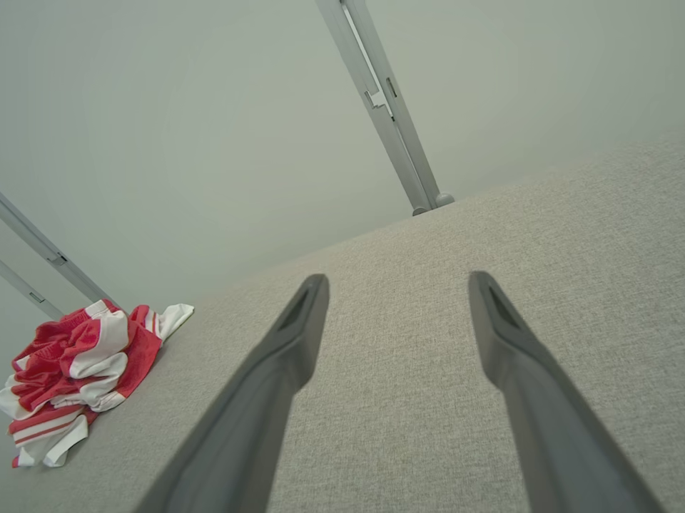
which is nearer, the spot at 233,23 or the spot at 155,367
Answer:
Closer: the spot at 155,367
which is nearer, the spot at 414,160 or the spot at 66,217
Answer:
Closer: the spot at 414,160
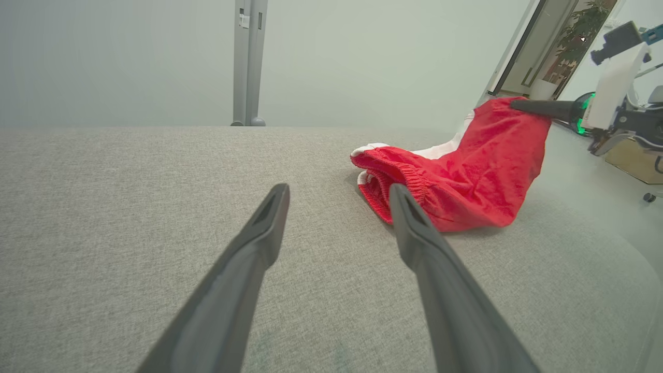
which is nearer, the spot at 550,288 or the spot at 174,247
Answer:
Closer: the spot at 174,247
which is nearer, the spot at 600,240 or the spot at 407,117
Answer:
Closer: the spot at 600,240
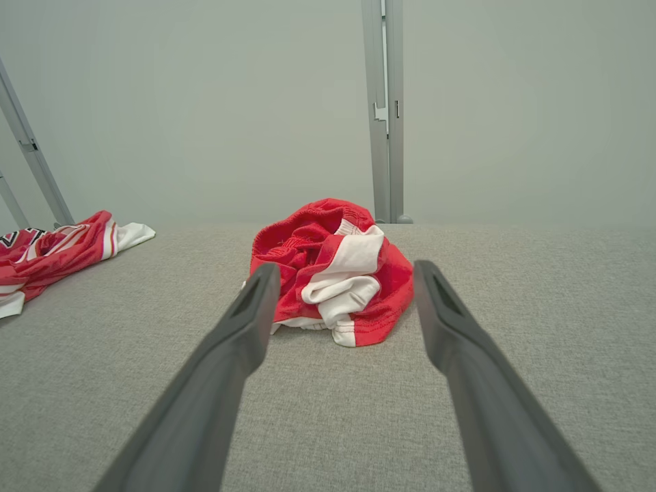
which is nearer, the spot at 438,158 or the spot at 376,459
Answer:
Closer: the spot at 376,459
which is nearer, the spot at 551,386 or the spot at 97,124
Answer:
Closer: the spot at 551,386
